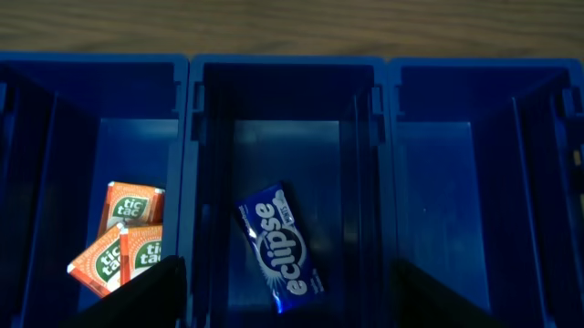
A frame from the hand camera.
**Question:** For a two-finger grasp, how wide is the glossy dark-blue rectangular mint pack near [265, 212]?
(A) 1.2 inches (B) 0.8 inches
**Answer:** A

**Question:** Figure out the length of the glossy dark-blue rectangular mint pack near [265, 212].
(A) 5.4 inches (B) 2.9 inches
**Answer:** B

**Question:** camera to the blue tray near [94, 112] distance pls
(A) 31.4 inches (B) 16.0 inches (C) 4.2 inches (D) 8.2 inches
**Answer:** D

